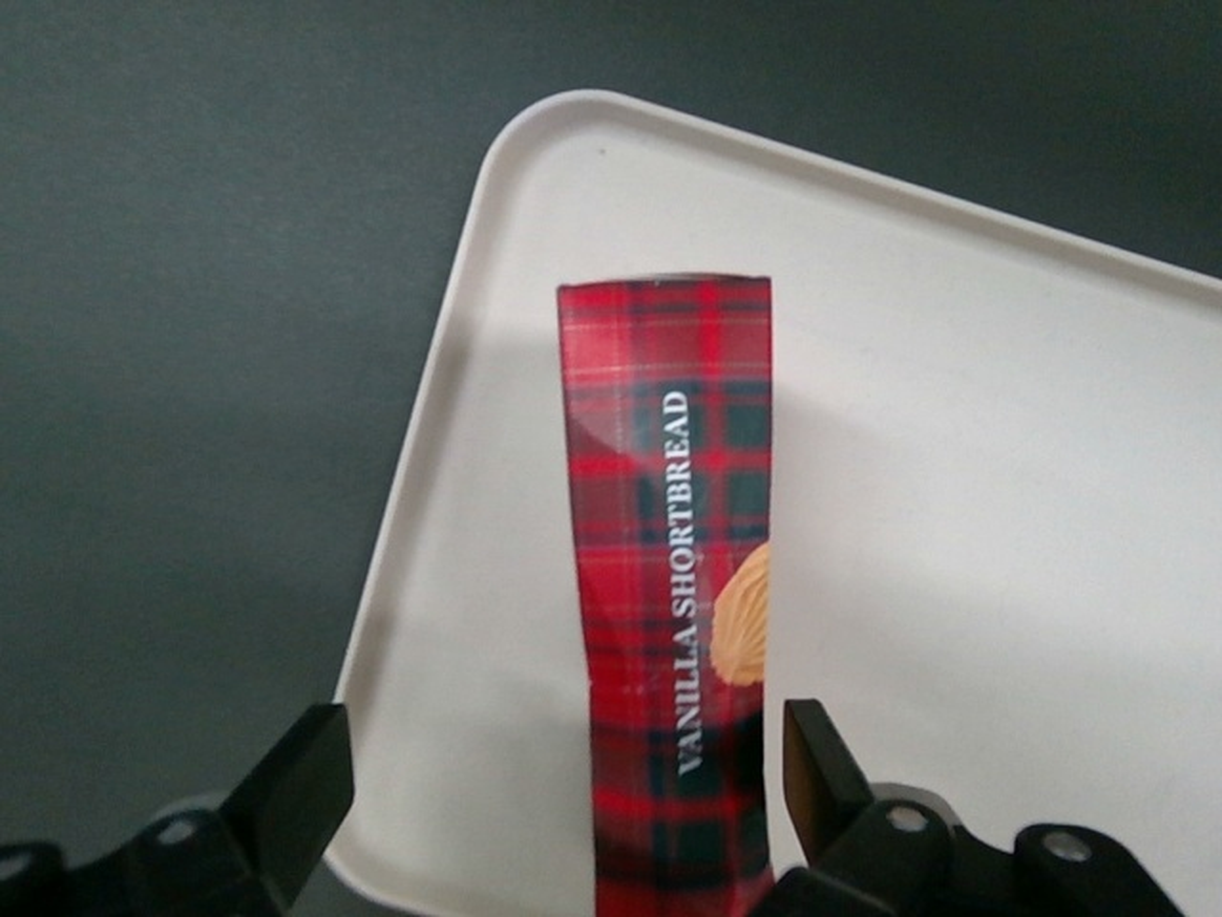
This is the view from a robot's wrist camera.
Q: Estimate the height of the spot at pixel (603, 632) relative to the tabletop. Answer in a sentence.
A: Its height is 4.3 in.
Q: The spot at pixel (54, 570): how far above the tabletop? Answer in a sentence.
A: Its height is 0.0 in.
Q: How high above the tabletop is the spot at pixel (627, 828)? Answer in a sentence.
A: Its height is 4.4 in.
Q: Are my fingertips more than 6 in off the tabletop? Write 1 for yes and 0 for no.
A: 0
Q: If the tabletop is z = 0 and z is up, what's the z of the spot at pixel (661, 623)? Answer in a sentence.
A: Its height is 4.4 in.
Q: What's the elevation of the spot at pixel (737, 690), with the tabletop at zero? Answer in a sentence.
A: It's 4.3 in up.
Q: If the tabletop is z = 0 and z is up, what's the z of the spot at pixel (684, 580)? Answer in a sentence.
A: Its height is 4.4 in.
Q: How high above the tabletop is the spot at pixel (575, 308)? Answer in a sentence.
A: Its height is 4.2 in.
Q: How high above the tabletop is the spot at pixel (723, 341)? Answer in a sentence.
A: It's 4.2 in up.
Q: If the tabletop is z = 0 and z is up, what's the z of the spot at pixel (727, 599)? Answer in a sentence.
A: It's 4.4 in up.
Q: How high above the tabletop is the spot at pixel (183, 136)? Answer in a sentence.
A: It's 0.0 in up.
